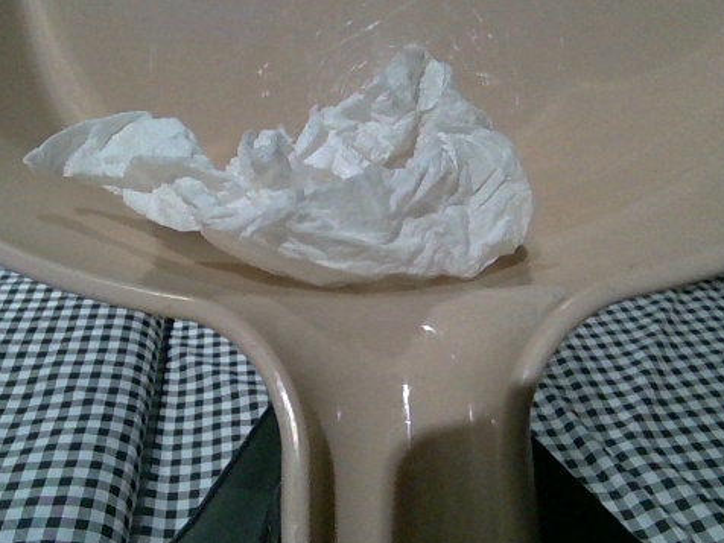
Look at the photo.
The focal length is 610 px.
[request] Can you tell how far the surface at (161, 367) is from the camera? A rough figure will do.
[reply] The range from the camera to the surface at (161, 367) is 721 mm.
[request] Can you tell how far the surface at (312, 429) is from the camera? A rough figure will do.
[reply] The range from the camera to the surface at (312, 429) is 74 mm.
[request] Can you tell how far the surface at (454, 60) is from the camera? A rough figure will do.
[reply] The range from the camera to the surface at (454, 60) is 158 mm.
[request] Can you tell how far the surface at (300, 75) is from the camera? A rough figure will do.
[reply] The range from the camera to the surface at (300, 75) is 159 mm.
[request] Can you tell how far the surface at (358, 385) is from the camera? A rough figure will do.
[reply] The range from the camera to the surface at (358, 385) is 80 mm.
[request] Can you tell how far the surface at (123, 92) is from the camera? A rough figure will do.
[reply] The range from the camera to the surface at (123, 92) is 164 mm.
